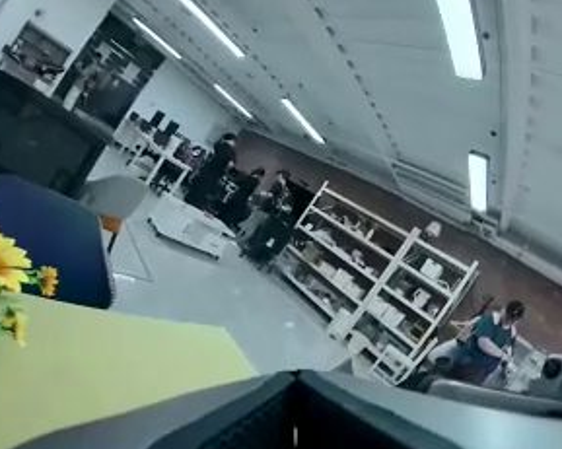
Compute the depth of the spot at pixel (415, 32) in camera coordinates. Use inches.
That's 78.8 inches.
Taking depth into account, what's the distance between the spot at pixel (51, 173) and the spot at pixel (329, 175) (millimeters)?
It comes to 4428 millimeters.
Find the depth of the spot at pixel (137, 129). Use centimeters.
I'd estimate 416.7 centimeters.
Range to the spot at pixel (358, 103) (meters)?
It's 3.477 meters away.
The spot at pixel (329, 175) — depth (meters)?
Around 4.945 meters.
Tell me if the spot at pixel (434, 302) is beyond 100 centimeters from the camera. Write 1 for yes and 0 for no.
1
